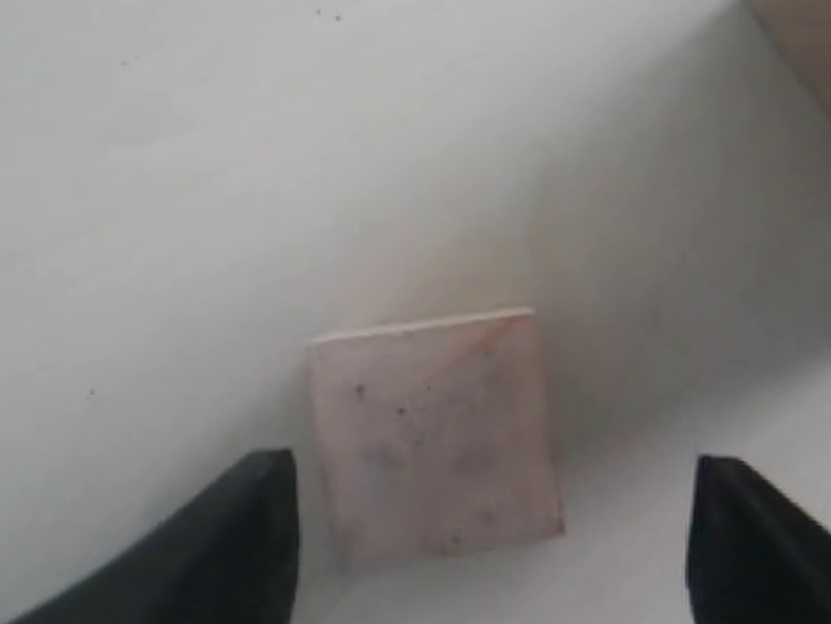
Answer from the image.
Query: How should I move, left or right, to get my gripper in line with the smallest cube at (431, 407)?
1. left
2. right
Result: 1.
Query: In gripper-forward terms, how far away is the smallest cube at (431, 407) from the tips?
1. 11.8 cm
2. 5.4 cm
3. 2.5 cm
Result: 3.
